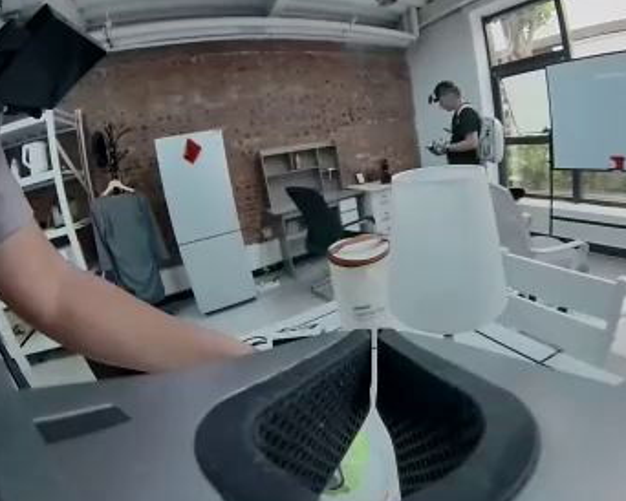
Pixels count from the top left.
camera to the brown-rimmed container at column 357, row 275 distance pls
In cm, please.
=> 52.9
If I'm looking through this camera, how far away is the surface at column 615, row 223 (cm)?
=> 152.2
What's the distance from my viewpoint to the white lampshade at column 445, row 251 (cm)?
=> 26.5
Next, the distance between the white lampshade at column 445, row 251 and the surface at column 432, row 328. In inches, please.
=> 3.6
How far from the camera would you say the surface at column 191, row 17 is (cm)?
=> 227.7
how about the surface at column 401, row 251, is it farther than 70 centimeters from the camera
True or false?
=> False.
